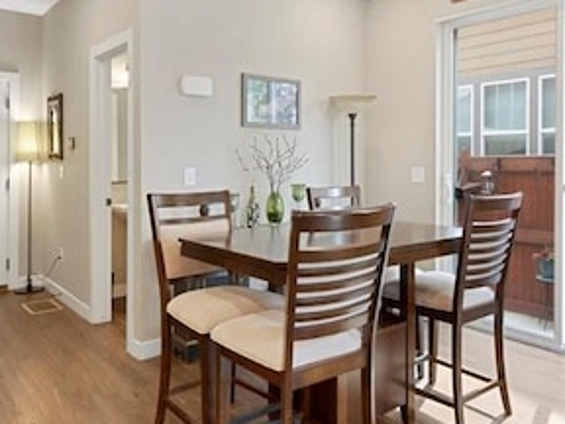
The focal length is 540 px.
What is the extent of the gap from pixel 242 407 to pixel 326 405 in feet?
2.26

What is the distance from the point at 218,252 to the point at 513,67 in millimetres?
2689

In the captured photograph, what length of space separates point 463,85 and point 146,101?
238cm

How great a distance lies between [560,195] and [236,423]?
8.00ft

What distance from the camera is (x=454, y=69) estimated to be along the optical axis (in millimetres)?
4122

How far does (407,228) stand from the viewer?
2.87m

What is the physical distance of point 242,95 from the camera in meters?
3.94

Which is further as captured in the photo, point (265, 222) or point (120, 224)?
point (120, 224)

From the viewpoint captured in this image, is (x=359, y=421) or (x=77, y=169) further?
(x=77, y=169)

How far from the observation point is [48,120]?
530 cm

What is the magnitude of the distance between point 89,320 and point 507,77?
3.67 meters

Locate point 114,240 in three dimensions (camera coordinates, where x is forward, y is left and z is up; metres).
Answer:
(5.07, 1.47, -0.22)

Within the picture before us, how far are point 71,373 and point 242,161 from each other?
170 cm

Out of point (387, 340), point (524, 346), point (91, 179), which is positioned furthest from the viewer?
point (91, 179)

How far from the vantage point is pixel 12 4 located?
5.15 m

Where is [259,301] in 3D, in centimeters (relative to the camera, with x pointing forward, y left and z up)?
(244, 9, -37)

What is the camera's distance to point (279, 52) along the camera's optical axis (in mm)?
4135

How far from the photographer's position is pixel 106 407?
3.03m

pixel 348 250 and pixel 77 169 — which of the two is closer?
pixel 348 250

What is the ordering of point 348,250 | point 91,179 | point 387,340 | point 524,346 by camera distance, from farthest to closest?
point 91,179 → point 524,346 → point 387,340 → point 348,250

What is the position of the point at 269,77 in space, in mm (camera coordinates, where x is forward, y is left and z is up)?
(4085, 85, 1038)

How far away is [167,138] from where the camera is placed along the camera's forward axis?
361 centimetres

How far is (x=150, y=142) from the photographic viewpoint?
3543 mm
